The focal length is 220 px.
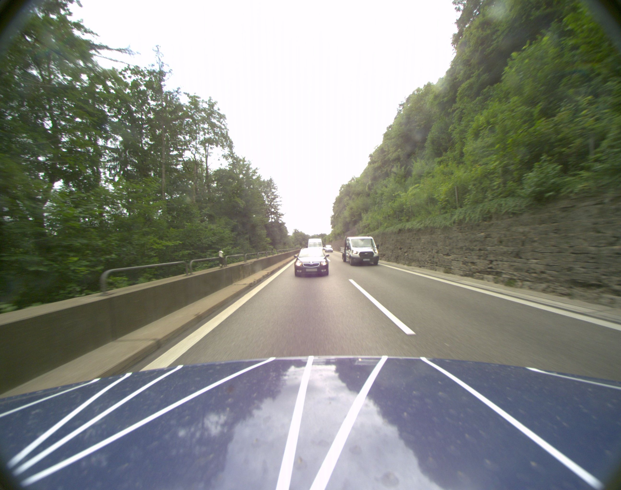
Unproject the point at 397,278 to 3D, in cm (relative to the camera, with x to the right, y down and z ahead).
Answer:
(392, 143, 995)

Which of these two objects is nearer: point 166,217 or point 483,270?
point 483,270

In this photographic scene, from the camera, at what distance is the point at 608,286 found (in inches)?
181

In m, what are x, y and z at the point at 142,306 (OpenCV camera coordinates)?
(-3.15, 1.10, 4.06)

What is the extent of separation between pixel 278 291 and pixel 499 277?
7627 millimetres

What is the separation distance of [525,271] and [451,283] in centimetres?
239

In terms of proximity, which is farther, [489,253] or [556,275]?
[489,253]

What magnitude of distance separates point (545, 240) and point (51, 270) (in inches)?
606

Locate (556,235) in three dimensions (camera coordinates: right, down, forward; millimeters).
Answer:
(6530, -331, 5806)

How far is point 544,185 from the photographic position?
20.4 feet

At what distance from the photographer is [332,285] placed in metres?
8.91

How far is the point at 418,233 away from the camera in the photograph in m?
13.8

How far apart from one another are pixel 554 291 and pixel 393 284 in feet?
14.2

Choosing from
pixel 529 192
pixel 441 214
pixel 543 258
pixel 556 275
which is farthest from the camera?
pixel 441 214

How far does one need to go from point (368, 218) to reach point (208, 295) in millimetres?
28332

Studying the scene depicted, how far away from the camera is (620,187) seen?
4711 mm

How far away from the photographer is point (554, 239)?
586 cm

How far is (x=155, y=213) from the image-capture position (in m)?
11.6

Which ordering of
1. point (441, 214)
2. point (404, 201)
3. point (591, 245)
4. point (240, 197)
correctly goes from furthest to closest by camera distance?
point (240, 197) > point (404, 201) > point (441, 214) > point (591, 245)

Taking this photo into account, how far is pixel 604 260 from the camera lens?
4.75 meters

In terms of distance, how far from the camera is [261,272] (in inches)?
521

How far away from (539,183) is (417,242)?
24.8 feet

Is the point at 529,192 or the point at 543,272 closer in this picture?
the point at 543,272
